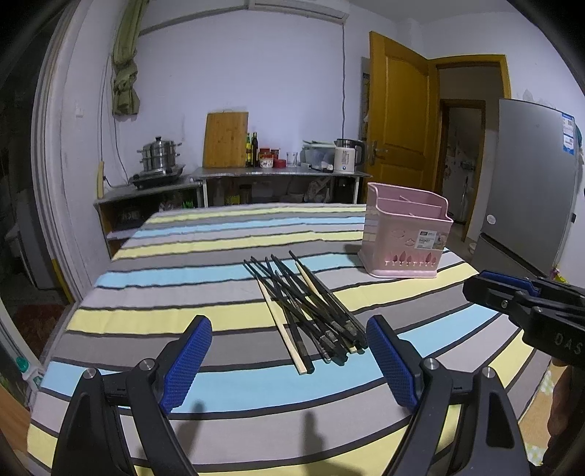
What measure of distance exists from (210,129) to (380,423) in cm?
177.7

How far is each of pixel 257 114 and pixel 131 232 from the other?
123.4cm

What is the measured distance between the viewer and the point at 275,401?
0.169 meters

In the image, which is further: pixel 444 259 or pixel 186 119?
pixel 186 119

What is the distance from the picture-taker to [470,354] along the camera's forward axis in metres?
0.192

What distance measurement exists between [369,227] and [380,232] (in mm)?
44

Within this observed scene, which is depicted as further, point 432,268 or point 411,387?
point 432,268

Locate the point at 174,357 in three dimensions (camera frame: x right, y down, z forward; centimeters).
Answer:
(-4.5, 4.0, 7.3)

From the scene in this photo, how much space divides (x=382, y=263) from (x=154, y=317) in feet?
1.145

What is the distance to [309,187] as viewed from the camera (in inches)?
64.47

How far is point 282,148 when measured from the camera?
1.624 meters

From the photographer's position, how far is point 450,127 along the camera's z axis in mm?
2406

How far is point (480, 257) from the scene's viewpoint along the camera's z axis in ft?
2.924

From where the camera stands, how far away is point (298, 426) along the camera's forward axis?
14.7 cm

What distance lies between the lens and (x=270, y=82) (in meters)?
1.349

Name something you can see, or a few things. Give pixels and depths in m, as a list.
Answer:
- striped cloth [165,289]: 0.299 m

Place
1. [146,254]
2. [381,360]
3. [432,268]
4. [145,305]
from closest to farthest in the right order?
[381,360] < [145,305] < [432,268] < [146,254]

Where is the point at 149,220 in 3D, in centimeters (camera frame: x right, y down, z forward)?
(-41.0, -10.4, 55.9)
